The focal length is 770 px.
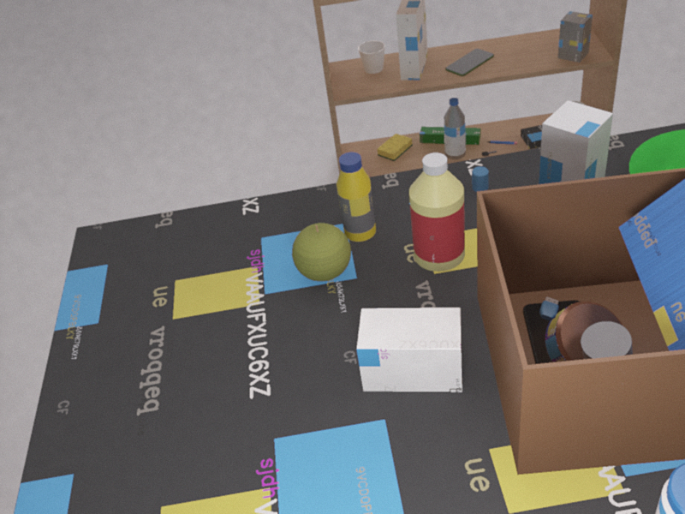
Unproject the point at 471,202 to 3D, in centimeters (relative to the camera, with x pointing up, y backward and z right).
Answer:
(8.0, -112.4, 18.9)

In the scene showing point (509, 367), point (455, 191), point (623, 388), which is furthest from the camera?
point (455, 191)

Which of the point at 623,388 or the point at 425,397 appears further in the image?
the point at 425,397

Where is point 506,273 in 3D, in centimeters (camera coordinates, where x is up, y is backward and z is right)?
(-2.1, -95.1, 20.4)

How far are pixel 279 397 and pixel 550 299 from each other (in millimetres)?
333

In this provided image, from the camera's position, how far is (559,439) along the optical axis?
0.750 metres

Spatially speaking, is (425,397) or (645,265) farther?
(425,397)

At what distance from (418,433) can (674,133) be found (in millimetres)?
641

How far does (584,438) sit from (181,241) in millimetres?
648

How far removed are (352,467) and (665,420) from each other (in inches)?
12.55

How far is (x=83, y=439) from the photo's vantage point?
2.921 feet

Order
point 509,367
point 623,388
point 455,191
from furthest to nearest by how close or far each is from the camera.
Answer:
point 455,191, point 509,367, point 623,388

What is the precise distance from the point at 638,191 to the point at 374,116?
2001mm

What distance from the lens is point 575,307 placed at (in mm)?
841

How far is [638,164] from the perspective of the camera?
1.111 metres

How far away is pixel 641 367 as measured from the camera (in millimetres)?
678

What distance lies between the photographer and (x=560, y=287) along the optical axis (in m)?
0.969

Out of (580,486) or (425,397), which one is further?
(425,397)

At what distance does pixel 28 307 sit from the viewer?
89.20 inches

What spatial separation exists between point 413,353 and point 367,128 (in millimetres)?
2001

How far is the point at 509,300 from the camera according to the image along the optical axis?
0.740 m

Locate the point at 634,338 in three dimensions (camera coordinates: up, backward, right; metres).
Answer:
(-0.096, -0.898, 0.342)

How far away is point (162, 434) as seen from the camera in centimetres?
88.2
